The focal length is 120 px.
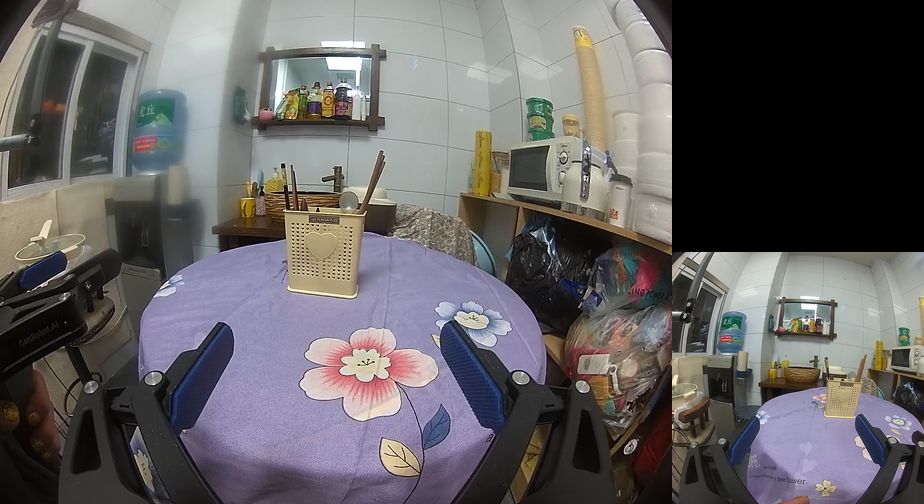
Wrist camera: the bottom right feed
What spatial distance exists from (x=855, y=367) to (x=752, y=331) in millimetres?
1301

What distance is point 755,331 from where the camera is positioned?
1.073m

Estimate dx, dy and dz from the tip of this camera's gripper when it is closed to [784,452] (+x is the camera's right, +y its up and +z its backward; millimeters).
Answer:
(-46, -142, -121)

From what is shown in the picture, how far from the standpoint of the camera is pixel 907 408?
0.592m

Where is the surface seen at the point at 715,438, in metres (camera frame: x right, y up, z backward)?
(-0.917, -0.635, -0.941)

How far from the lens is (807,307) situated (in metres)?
1.383

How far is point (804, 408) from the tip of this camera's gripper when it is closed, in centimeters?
41.2

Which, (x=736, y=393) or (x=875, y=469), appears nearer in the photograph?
(x=875, y=469)

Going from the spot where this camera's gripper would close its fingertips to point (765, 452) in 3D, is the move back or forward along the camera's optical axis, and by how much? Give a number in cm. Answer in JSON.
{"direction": "forward", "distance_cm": 11.3}

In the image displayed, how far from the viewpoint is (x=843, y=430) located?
347mm

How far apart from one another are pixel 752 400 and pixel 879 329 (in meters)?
1.913

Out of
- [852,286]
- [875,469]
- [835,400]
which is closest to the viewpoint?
[875,469]

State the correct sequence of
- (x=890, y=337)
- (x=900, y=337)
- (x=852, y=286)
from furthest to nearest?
(x=852, y=286) → (x=890, y=337) → (x=900, y=337)

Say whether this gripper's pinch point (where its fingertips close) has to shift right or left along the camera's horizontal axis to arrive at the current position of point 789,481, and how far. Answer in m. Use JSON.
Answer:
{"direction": "left", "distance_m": 0.031}

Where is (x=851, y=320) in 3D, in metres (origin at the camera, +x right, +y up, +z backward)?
(0.701, 0.778, -1.354)

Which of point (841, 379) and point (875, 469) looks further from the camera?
point (841, 379)

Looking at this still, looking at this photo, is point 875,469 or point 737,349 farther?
point 737,349

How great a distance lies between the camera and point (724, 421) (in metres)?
0.922

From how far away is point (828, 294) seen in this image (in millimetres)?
1321

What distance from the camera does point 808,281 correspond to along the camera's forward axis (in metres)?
1.309

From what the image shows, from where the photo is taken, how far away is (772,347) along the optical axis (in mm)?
1419

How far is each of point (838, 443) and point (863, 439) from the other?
9.74 inches

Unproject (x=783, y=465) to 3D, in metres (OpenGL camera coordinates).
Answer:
(-0.036, -0.189, -0.207)

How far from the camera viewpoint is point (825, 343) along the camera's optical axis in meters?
1.431

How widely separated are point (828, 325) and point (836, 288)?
0.664 m

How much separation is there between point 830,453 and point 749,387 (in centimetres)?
108.9

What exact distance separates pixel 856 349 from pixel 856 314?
0.507 meters
